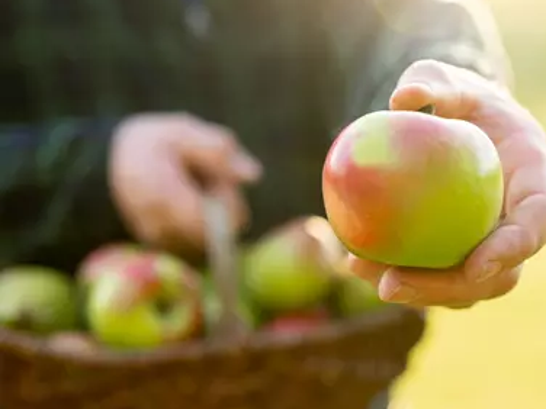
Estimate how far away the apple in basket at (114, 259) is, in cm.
148.2
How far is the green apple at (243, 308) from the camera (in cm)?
148.4
